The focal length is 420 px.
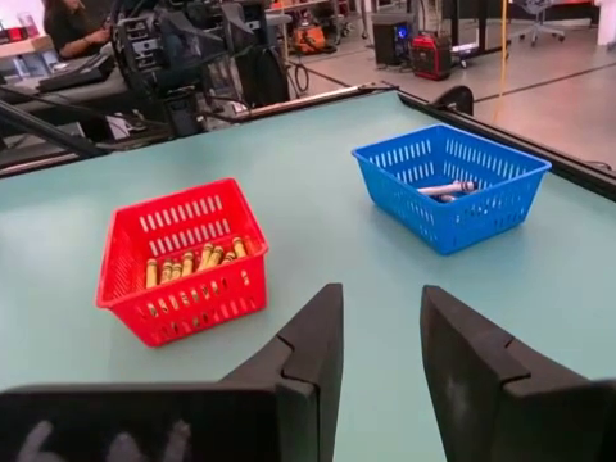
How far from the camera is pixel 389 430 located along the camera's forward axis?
0.678 feet

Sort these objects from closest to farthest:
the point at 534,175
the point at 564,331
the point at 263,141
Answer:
the point at 564,331 → the point at 534,175 → the point at 263,141

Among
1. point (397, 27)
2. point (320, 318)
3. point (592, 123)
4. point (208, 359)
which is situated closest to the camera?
point (320, 318)

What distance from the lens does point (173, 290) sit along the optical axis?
277 mm

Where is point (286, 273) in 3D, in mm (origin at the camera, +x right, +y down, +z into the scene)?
(-16, 35, 339)

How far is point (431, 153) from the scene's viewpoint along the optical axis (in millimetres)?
448

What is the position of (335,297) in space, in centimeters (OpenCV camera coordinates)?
(0.7, 1.5, 9.7)

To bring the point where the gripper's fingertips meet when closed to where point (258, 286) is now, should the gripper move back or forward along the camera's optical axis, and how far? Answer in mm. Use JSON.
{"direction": "forward", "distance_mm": 192}

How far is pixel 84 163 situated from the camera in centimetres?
68.4

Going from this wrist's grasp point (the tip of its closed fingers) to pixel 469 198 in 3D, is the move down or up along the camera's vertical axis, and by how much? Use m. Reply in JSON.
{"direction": "up", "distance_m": 0.044}

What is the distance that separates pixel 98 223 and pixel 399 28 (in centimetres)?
330.7

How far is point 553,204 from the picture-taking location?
0.35m

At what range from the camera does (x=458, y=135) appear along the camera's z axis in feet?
1.38

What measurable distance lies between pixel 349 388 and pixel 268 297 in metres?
0.11

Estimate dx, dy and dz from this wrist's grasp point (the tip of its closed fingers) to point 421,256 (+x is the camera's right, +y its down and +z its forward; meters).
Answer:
(0.071, 0.001, 0.217)

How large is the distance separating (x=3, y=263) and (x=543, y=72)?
337.5 cm

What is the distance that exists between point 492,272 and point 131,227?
0.31 metres

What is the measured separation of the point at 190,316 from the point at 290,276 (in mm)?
82

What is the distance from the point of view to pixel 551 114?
2214 mm

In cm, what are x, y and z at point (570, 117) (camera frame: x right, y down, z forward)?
(141.6, -61.4, 213.8)

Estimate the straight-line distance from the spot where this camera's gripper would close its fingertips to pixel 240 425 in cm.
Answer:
7.4

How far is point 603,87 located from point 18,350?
10.188 feet

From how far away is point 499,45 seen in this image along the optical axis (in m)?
3.61

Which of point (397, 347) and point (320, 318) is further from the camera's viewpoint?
point (397, 347)

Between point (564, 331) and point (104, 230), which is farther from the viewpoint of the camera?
point (104, 230)

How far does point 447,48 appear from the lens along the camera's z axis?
3049 mm

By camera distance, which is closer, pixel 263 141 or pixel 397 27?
pixel 263 141
